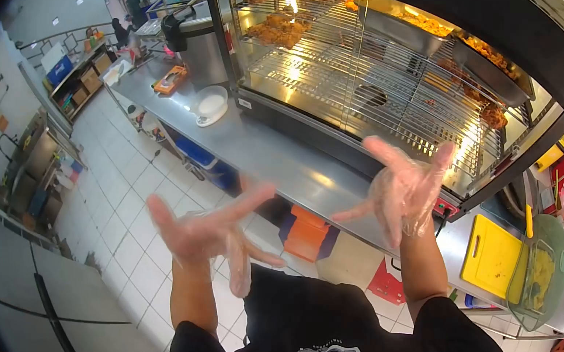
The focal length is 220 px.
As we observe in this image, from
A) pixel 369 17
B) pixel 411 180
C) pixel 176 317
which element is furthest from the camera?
pixel 369 17

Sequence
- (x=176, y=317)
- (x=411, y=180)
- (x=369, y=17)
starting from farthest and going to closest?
(x=369, y=17)
(x=176, y=317)
(x=411, y=180)

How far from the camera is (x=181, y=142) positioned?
1294mm

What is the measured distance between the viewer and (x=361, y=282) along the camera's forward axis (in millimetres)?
946

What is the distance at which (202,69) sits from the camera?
0.891 meters

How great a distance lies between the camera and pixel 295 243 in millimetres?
1082

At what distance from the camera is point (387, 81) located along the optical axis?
694 millimetres

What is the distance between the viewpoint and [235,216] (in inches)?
9.78

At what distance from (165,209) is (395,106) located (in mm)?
725

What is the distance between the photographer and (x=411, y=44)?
0.338 meters

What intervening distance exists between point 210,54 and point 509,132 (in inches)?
42.97

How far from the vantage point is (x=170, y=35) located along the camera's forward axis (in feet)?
2.310

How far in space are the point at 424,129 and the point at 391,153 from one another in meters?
0.507

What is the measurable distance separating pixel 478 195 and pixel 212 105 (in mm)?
986

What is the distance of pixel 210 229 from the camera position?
255 millimetres

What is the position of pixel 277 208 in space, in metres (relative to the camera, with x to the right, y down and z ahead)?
(-0.025, 0.168, 1.157)

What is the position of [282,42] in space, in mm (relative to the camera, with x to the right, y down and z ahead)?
(-8, -373, 545)

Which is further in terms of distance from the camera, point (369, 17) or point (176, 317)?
point (369, 17)

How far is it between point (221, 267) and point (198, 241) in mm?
1272

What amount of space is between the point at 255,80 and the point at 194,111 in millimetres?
294

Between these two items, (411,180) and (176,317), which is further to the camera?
(176,317)

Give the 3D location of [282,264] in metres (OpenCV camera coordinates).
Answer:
(-0.002, 0.117, 0.281)
